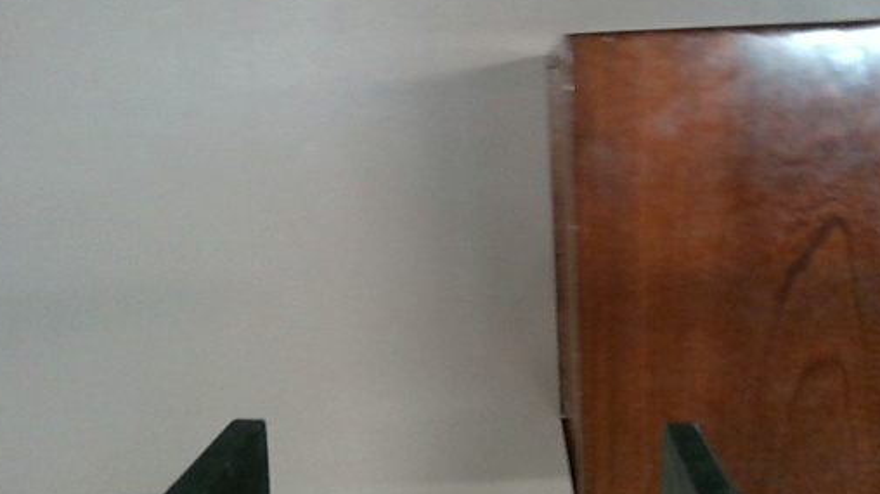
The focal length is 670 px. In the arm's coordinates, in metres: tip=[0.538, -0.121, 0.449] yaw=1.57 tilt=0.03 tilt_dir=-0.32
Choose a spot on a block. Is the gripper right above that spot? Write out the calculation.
Block: at (780, 195)
Going straight down, the gripper lands at: (500, 212)
Offset right in the picture ≈ 0.171 m
Offset up in the picture ≈ 0.034 m
Picture right, in the arm's axes = (cos(yaw), sin(yaw)) = (cos(1.57), sin(1.57)) = (0.001, 1.000)
Picture up, in the arm's axes = (-sin(yaw), cos(yaw)) = (-1.000, 0.001)
Move = offset right × picture right + offset up × picture up = 0.171 × (0.001, 1.000) + 0.034 × (-1.000, 0.001) = (-0.034, 0.171) m
New position = tip + move = (0.538, -0.121) + (-0.034, 0.171) = (0.504, 0.050) m
Length of the move = √((-0.034)² + 0.171²) = 0.174 m
Lined up (within 0.02 m)? 0.174 ≥ 0.02, so no
